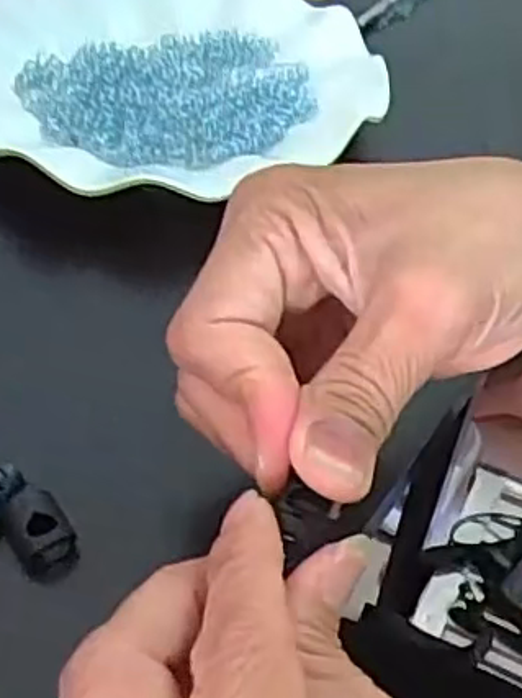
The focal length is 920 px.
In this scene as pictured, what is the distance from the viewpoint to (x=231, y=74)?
42.0 centimetres

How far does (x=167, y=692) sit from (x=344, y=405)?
0.07 meters

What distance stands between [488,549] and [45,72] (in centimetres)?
51.5

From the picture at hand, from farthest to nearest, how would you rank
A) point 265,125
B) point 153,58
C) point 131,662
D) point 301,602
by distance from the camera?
point 153,58 → point 265,125 → point 301,602 → point 131,662

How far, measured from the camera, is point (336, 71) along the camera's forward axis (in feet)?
1.37

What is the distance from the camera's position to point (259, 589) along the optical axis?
173 mm

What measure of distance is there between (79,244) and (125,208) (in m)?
0.03

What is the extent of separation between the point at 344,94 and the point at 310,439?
0.24 meters

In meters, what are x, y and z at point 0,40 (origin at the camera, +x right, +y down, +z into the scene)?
(-0.114, -0.135, 0.412)

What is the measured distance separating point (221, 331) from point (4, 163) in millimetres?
175

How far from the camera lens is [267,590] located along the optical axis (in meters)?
0.17

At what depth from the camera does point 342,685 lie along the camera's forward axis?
7.05 inches

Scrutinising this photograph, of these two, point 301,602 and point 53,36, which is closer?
point 301,602

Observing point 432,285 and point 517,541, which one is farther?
point 517,541

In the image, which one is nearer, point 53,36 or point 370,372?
point 370,372

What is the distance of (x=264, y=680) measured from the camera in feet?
0.51

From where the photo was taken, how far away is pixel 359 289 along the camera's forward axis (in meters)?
0.22

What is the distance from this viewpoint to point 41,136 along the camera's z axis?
382 mm

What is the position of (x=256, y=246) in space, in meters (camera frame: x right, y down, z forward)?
(-0.001, -0.025, 0.222)

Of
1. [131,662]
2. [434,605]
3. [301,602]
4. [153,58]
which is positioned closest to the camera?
[131,662]

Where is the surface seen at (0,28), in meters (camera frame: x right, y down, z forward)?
(-0.115, -0.141, 0.417)

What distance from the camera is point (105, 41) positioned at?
0.43 meters

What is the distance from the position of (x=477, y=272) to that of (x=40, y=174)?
0.637ft
